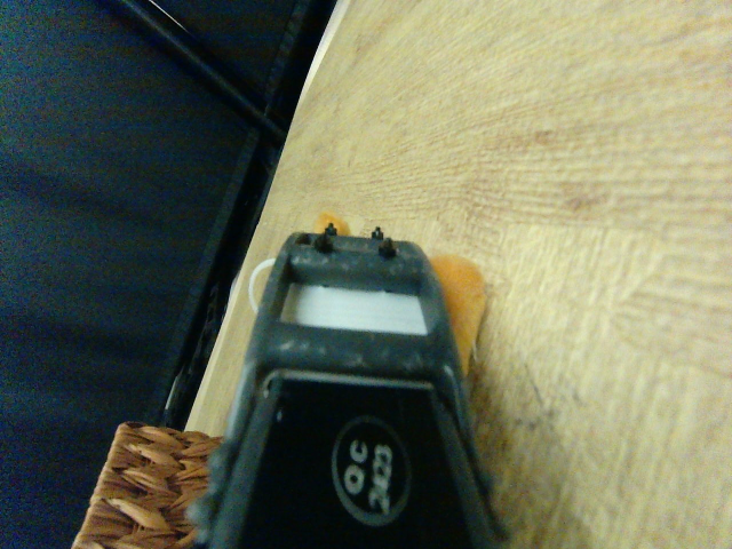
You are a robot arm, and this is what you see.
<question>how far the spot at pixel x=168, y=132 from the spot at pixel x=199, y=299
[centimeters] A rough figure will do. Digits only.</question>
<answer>34</answer>
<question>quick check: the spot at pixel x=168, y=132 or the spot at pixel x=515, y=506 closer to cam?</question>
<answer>spot at pixel x=515, y=506</answer>
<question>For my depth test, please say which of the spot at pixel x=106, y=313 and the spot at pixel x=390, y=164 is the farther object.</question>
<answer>spot at pixel x=106, y=313</answer>
